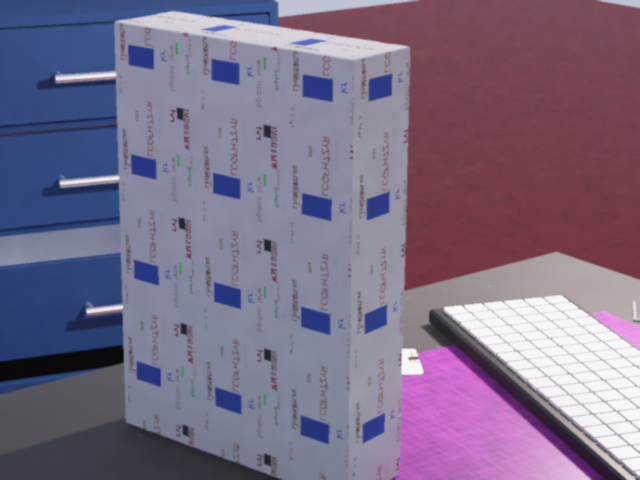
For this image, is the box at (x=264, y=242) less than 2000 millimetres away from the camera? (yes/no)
yes
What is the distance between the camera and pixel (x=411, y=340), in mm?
1382
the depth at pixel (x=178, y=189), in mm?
1118
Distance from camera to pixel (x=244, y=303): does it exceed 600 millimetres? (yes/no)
yes
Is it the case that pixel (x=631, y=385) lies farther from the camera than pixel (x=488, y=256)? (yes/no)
no
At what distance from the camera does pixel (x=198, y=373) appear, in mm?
1147
